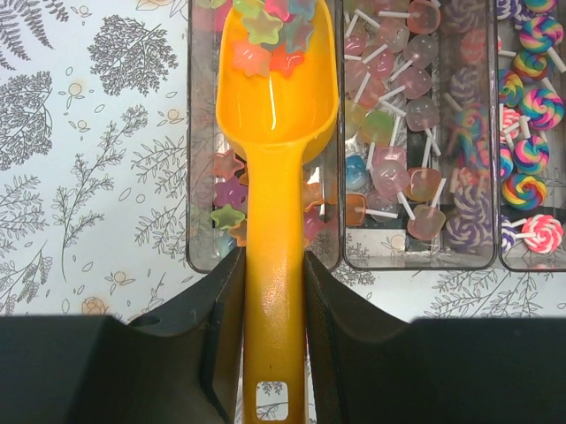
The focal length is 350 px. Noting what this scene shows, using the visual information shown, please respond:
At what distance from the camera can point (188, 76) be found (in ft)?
0.774

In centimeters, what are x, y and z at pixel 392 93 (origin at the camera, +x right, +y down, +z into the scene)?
(7.7, -8.1, 22.8)

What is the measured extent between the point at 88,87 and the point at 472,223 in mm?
268

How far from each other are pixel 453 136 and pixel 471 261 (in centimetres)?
7.9

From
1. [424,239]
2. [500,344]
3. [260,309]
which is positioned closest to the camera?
[500,344]

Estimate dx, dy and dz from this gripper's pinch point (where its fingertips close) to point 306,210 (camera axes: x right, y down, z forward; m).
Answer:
(0.021, -0.021, 0.080)

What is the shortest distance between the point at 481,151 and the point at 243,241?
0.148m

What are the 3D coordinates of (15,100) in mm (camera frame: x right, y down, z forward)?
(-183, -81, 241)

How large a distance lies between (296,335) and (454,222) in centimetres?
15.6

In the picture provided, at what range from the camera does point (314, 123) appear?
0.176m

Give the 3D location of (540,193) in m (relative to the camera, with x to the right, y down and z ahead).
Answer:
(0.173, -0.014, 0.224)

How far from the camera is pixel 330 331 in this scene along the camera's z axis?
0.214ft

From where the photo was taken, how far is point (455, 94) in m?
0.214

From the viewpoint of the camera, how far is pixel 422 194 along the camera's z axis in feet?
0.738

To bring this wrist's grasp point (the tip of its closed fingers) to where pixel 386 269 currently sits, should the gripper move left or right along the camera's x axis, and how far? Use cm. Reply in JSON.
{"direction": "right", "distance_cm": 7.4}

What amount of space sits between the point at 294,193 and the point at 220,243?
105 mm

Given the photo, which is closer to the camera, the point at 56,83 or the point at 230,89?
the point at 230,89

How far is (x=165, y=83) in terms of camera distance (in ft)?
0.787

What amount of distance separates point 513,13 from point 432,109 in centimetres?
8.3

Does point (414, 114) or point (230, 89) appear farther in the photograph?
point (414, 114)

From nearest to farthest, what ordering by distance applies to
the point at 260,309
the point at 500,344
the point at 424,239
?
the point at 500,344
the point at 260,309
the point at 424,239

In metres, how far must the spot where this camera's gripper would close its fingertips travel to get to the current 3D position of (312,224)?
0.086

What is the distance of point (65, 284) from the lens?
0.773 feet

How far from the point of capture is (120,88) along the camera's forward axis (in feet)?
0.788

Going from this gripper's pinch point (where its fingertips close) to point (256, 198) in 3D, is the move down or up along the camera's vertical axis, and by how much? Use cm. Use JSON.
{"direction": "up", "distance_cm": 2.5}

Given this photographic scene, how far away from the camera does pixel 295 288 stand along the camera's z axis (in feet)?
0.409
